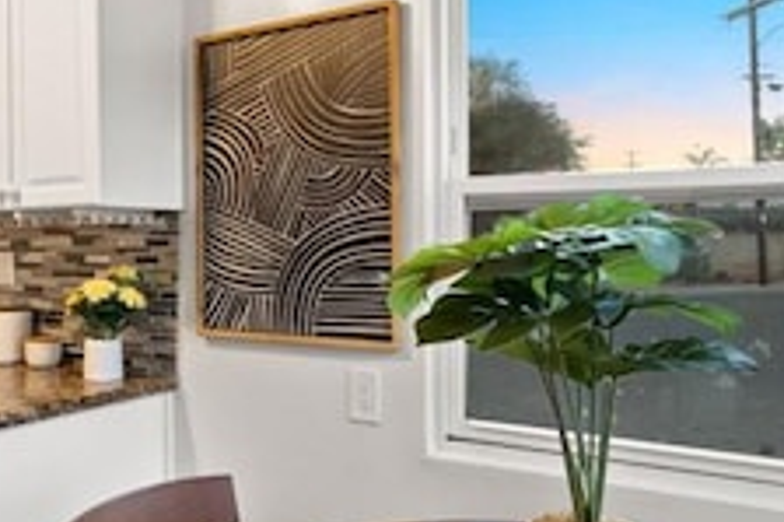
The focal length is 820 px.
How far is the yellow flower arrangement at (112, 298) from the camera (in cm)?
223.4
